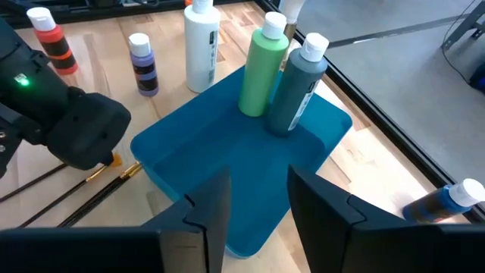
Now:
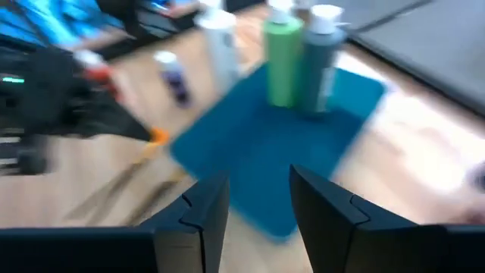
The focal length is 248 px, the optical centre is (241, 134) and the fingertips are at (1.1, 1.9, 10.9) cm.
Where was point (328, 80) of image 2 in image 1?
[305, 103]
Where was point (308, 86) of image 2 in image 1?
[283, 103]
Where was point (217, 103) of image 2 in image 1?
[188, 101]
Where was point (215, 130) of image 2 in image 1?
[181, 129]
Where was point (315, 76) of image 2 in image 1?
[295, 98]
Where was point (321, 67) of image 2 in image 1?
[304, 91]
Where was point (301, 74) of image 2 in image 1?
[280, 92]
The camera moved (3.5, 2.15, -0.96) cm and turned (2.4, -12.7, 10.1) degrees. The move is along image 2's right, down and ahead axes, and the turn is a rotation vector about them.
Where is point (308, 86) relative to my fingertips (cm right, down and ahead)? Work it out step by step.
Same point in image 1: (283, 103)
Lens distortion: small
With the camera's turn undone = (283, 103) rotated by (-2.4, 12.7, -10.1) degrees = (336, 100)
Parallax in x = 336 - 308 = 28 px
Pixels from centre = 336 - 241 = 95 px
Depth = (focal length · move right - pixels from centre · move ahead) / parallax = (248 · 3.5 - 95 · (-0.96)) / 28 = (868 - (-91.2)) / 28 = 959.2 / 28 = 34.3 cm
Right of the camera ≈ 9.4 cm
Down from the camera ≈ -6.6 cm
From the fingertips = (right, down, depth) - fingertips = (9.4, -6.6, 34.3) - (1.1, 1.9, 10.9) = (8.3, -8.5, 23.4) cm
Between the fingers? no
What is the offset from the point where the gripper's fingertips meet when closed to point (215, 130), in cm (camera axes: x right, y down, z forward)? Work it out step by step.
Same point in image 1: (181, 129)
Lens distortion: small
With the camera's turn undone = (181, 129) rotated by (-2.4, 12.7, -10.1) degrees = (238, 145)
Parallax in x = 238 - 215 = 23 px
Pixels from centre = 238 - 241 = -3 px
Depth = (focal length · move right - pixels from centre · move ahead) / parallax = (248 · 3.5 - (-3) · (-0.96)) / 23 = (868 - 2.88) / 23 = 865.12 / 23 = 37.6 cm
Right of the camera = (x - centre x) · depth / focal length = (215 - 241) · 37.6 / 248 = -3.9 cm
Down from the camera = (y - centre y) · depth / focal length = (130 - 134) · 37.6 / 248 = -0.6 cm
From the fingertips = (right, down, depth) - fingertips = (-3.9, -0.6, 37.6) - (1.1, 1.9, 10.9) = (-5.0, -2.5, 26.7) cm
Between the fingers? no
